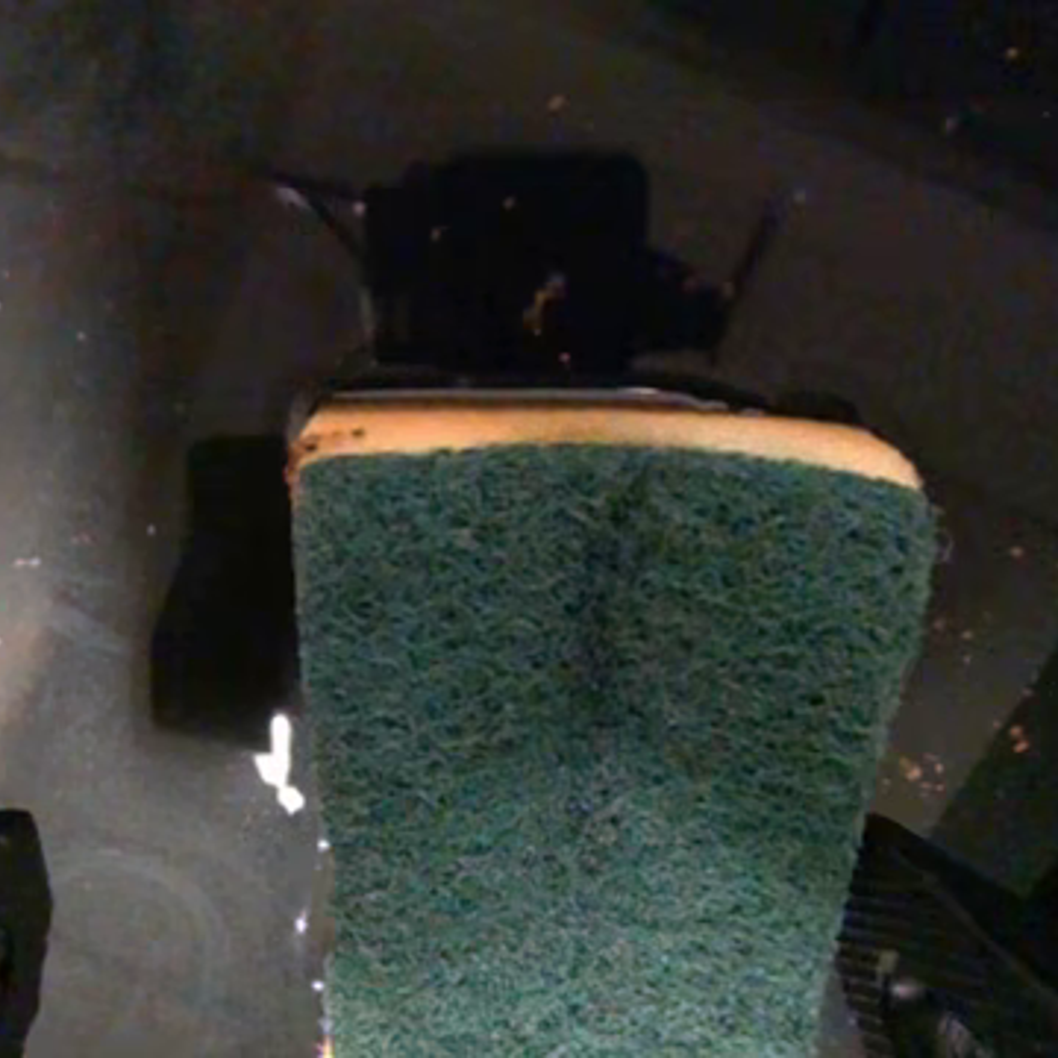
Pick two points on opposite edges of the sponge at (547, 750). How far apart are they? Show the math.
True size ≈ 4.8 cm
Edge pixels: (310, 750), (880, 750)
Size in pixels = 880 - 310 = 570 px
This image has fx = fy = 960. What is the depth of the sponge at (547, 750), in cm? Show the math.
Distance = focal length · true size / size in pixels = 960 · 4.8 / 570 = 8.1 cm
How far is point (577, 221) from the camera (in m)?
0.099
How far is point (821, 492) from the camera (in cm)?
7.2
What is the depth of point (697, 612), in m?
0.075
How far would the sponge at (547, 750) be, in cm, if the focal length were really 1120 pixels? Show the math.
Distance = focal length · true size / size in pixels = 1120 · 4.8 / 570 = 9.4 cm
